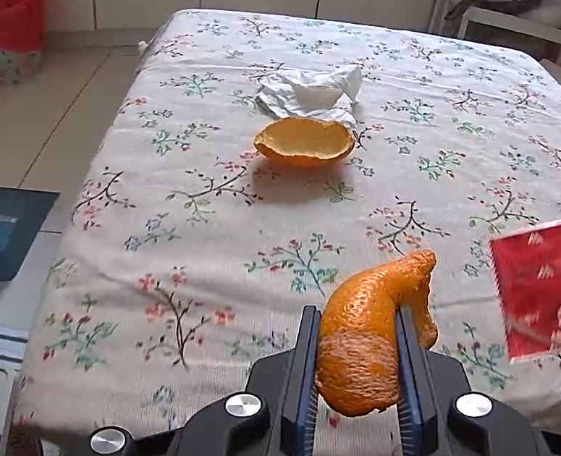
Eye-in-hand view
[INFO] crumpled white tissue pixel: (x=311, y=89)
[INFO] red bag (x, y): (x=9, y=33)
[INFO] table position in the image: (x=499, y=83)
